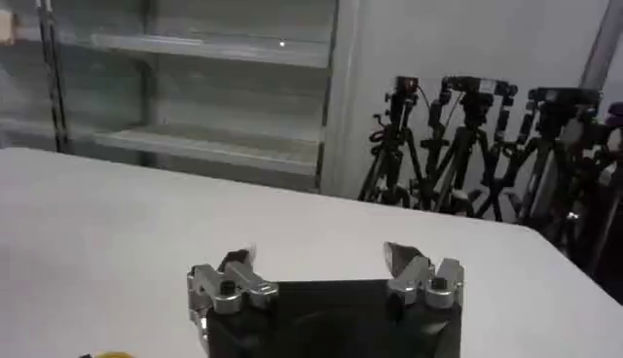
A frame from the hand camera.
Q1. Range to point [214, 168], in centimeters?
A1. The camera is 155.6 centimeters from point [214, 168].

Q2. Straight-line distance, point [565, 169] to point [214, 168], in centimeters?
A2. About 143.1 centimeters, straight-line.

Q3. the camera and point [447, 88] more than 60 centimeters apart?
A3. yes

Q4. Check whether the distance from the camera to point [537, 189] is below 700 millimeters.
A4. no

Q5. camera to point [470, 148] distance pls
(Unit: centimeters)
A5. Looks like 118.5 centimeters.

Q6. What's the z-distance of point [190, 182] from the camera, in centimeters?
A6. Depth: 66.7 centimeters.

